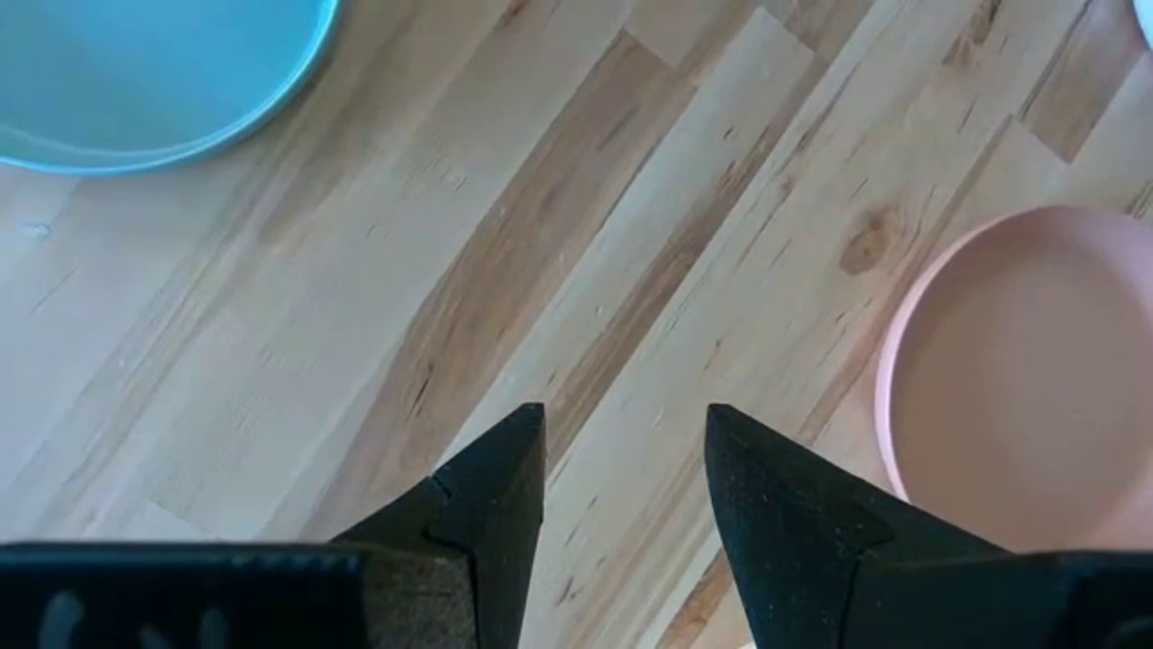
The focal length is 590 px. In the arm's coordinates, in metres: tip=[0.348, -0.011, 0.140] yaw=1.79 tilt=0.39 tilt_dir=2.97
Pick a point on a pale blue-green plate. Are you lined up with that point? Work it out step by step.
Pale blue-green plate: at (141, 80)
Where the gripper would land: (552, 376)
Offset right in the image ≈ -0.164 m
Offset up in the image ≈ 0.119 m
Image right, in the arm's axes = (cos(yaw), sin(yaw)) = (cos(1.79), sin(1.79)) = (-0.217, 0.976)
Image up, in the arm's axes = (-sin(yaw), cos(yaw)) = (-0.976, -0.217)
Move = offset right * image right + offset up * image up = -0.164 * (-0.217, 0.976) + 0.119 * (-0.976, -0.217) = (-0.081, -0.186) m
Target = tip + move = (0.348, -0.011) + (-0.081, -0.186) = (0.267, -0.197) m
Distance to move = sqrt((-0.081)^2 + (-0.186)^2) = 0.203 m
Lined up (within 0.02 m)? 0.203 >= 0.02, so no
